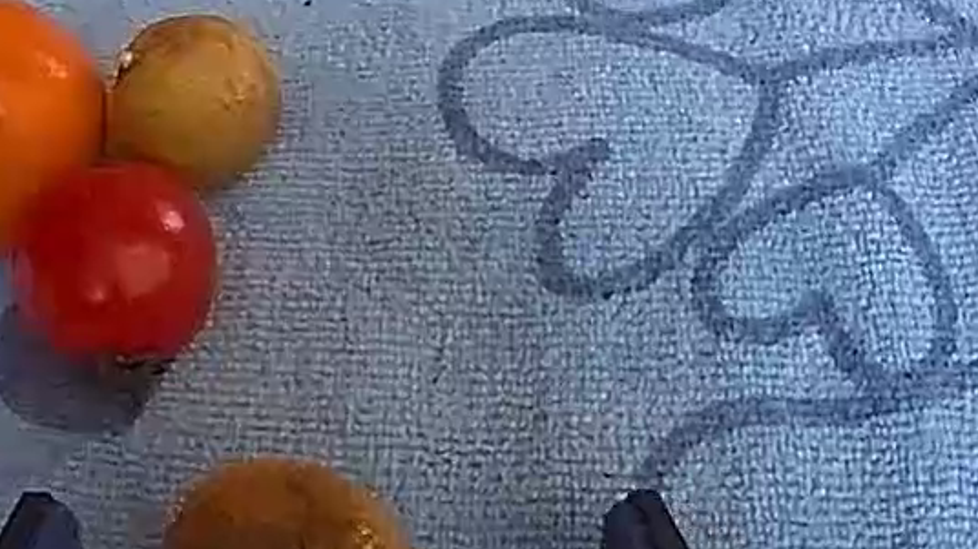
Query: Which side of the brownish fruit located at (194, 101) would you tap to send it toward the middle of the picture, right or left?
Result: Left.
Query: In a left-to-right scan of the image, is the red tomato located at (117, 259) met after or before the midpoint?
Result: Before.
